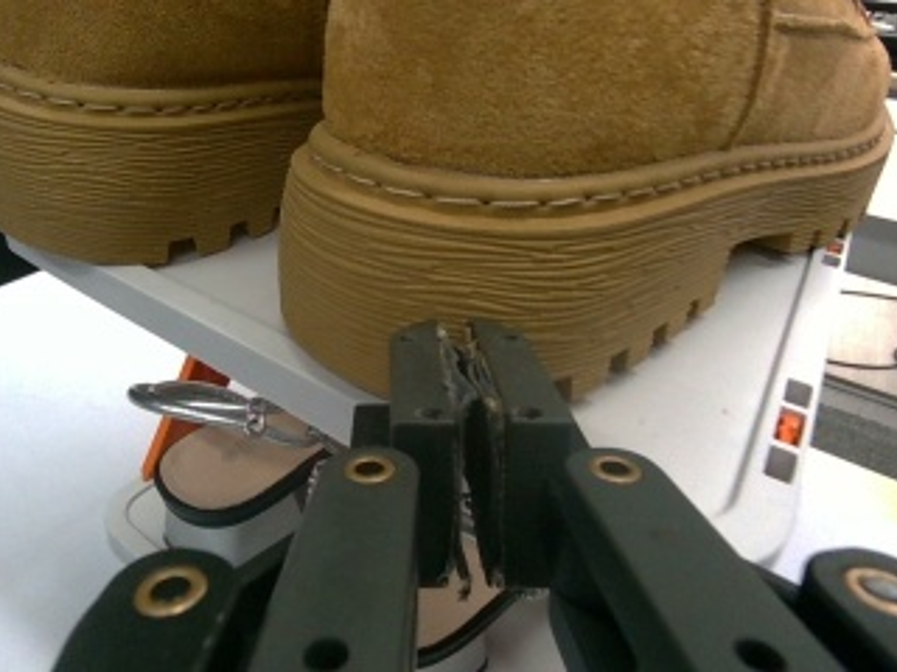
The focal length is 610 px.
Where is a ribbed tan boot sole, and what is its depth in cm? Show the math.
Position in the image: (121, 175)
Endpoints: (128, 261), (142, 91)
Span in pixels = sqrt((142 - 128)^2 + (261 - 91)^2) = 171 px
Physical span ≈ 4.5 cm
Depth = focal length * physical span / span in pixels = 610 * 4.5 / 171 = 16.1 cm
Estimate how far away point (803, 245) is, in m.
0.187
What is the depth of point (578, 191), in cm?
11.3
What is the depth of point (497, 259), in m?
0.111
